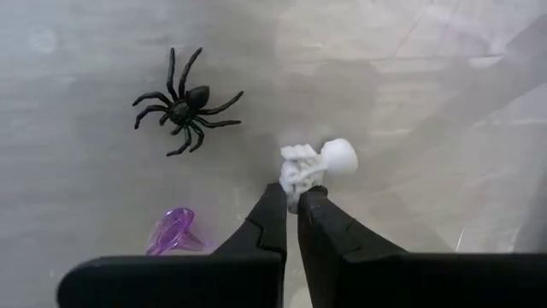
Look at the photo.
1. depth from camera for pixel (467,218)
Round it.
about 13 cm
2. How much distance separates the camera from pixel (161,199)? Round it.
about 9 cm
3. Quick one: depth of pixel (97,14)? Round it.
about 7 cm
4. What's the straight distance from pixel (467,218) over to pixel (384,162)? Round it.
about 6 cm
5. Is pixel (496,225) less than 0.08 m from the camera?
nope
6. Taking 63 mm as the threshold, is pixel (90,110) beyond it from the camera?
yep
